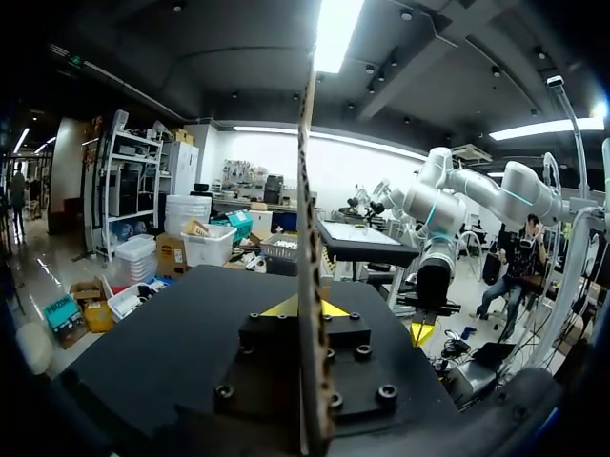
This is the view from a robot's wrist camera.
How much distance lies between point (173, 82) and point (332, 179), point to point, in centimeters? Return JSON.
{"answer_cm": 438.4}
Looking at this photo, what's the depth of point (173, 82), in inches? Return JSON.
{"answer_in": 100.5}
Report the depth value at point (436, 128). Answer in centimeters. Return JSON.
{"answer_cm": 410.0}
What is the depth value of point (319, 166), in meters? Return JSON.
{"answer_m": 4.937}
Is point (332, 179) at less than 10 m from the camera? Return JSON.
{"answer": true}
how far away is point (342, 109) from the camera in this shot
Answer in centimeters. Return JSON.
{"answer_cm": 424.7}
